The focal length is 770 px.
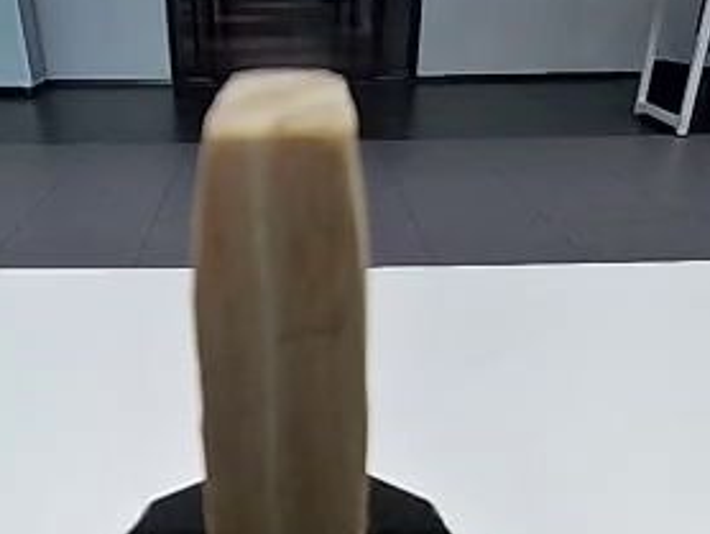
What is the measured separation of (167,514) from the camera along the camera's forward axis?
0.241 ft

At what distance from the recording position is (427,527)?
0.074 metres

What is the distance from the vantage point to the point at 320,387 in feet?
0.199

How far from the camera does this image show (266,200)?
0.060 meters

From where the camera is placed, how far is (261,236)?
0.060 m

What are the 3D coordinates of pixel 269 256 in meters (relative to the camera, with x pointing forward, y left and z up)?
(0.060, 0.007, 0.001)

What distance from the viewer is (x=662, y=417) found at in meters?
0.279

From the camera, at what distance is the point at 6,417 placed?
258 mm

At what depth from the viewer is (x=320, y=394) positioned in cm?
6.1

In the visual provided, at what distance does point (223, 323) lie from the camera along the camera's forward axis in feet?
0.198
